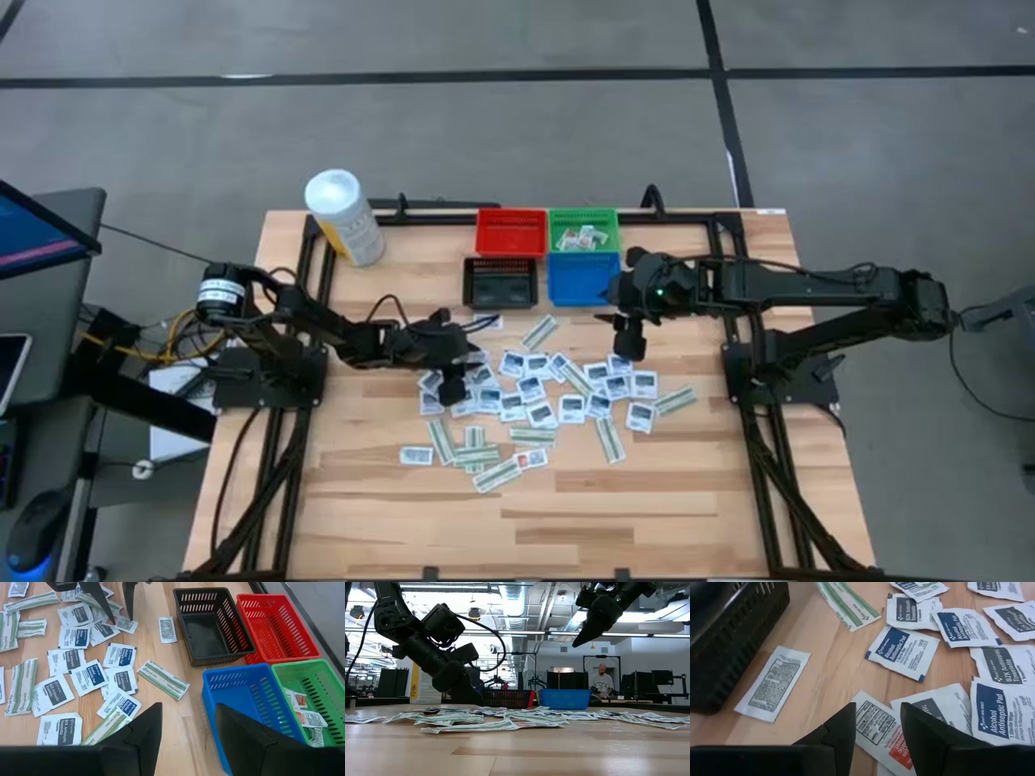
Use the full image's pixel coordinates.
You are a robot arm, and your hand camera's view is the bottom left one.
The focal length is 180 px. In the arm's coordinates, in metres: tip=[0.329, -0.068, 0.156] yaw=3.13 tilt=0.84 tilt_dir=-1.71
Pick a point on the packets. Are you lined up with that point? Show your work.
Packets: at (89, 679)
Going straight down, the gripper lands at: (163, 743)
Error right in the image ≈ -0.122 m
Error up in the image ≈ 0.096 m
Image right, in the arm's axes = (cos(yaw), sin(yaw)) = (cos(3.13), sin(3.13)) = (-1.000, 0.012)
Image up, in the arm's axes = (-sin(yaw), cos(yaw)) = (-0.012, -1.000)
Move = error right · image right + error up · image up = -0.122 · (-1.000, 0.012) + 0.096 · (-0.012, -1.000) = (0.121, -0.097) m
Goal = tip + move = (0.329, -0.068) + (0.121, -0.097) = (0.450, -0.165) m
Length of the move = √(0.121² + (-0.097)²) = 0.155 m
Lined up (within 0.02 m)? 0.155 ≥ 0.02, so no
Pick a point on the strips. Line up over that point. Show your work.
Strips: at (163, 679)
Going straight down, the gripper lands at: (163, 743)
Error right in the image ≈ -0.002 m
Error up in the image ≈ 0.105 m
Image right, in the arm's axes = (cos(yaw), sin(yaw)) = (cos(3.13), sin(3.13)) = (-1.000, 0.012)
Image up, in the arm's axes = (-sin(yaw), cos(yaw)) = (-0.012, -1.000)
Move = error right · image right + error up · image up = -0.002 · (-1.000, 0.012) + 0.105 · (-0.012, -1.000) = (0.001, -0.105) m
Goal = tip + move = (0.329, -0.068) + (0.001, -0.105) = (0.330, -0.173) m
Length of the move = √(0.001² + (-0.105)²) = 0.105 m
Lined up before moving (within 0.02 m)? 0.105 ≥ 0.02, so no
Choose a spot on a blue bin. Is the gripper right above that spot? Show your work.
Blue bin: at (245, 697)
Going straight down, the gripper lands at: (163, 743)
Error right in the image ≈ 0.142 m
Error up in the image ≈ 0.079 m
Image right, in the arm's axes = (cos(yaw), sin(yaw)) = (cos(3.13), sin(3.13)) = (-1.000, 0.012)
Image up, in the arm's axes = (-sin(yaw), cos(yaw)) = (-0.012, -1.000)
Move = error right · image right + error up · image up = 0.142 · (-1.000, 0.012) + 0.079 · (-0.012, -1.000) = (-0.143, -0.077) m
Goal = tip + move = (0.329, -0.068) + (-0.143, -0.077) = (0.186, -0.145) m
Length of the move = √((-0.143)² + (-0.077)²) = 0.162 m
Lined up (within 0.02 m)? 0.162 ≥ 0.02, so no
